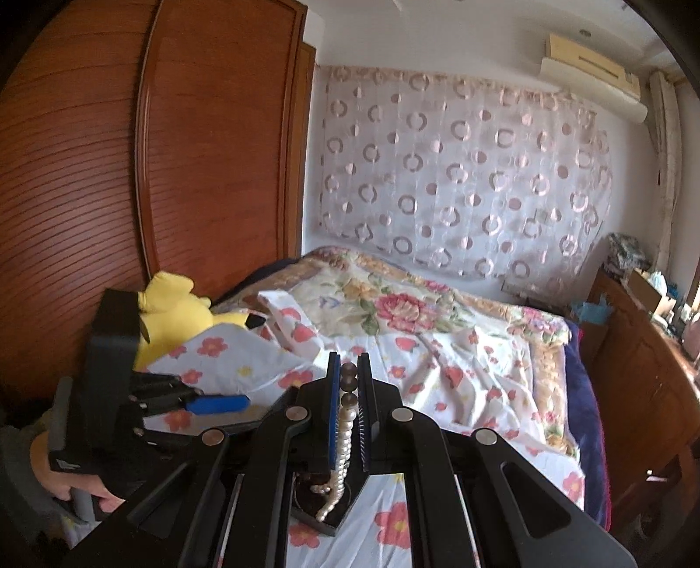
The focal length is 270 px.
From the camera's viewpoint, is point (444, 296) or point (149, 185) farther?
point (444, 296)

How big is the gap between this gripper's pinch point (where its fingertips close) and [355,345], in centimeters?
75.2

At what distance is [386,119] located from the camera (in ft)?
5.45

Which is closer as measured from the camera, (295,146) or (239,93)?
(239,93)

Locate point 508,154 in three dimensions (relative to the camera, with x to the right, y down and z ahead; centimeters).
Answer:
(107.3, -94.6, 140.4)

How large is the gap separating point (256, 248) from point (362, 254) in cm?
56.1

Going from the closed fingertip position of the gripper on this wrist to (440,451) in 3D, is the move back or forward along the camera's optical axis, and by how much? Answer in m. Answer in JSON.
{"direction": "back", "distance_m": 0.068}

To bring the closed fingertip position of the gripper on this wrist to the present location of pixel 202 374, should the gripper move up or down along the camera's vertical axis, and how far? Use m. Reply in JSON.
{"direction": "down", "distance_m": 0.087}

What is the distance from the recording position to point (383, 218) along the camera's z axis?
202.3 cm

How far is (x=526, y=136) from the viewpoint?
128.3cm

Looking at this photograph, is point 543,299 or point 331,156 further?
point 331,156

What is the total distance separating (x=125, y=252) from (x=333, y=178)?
5.715 feet

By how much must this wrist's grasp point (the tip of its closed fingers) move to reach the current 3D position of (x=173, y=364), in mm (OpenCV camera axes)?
(-291, 79, 237)

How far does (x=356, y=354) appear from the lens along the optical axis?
830 mm

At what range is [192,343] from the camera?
41.8 cm

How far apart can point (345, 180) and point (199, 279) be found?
1.49 metres

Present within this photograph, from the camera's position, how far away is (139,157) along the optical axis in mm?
526

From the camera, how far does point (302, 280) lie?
3.734 ft

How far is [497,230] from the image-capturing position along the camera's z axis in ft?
5.47

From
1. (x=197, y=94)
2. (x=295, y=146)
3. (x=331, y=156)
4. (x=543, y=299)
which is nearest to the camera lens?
(x=197, y=94)

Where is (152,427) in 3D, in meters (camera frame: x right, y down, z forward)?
(-0.264, 0.179, 0.256)

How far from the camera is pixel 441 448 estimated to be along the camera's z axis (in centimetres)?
6.3

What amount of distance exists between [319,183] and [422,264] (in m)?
1.08

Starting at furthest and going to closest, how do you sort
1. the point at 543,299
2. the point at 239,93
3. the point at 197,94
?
the point at 543,299 > the point at 239,93 > the point at 197,94

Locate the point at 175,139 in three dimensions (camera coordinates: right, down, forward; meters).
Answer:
(-0.553, -0.496, 0.620)

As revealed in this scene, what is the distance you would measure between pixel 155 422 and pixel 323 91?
2.35 m

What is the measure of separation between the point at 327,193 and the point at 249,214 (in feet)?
3.93
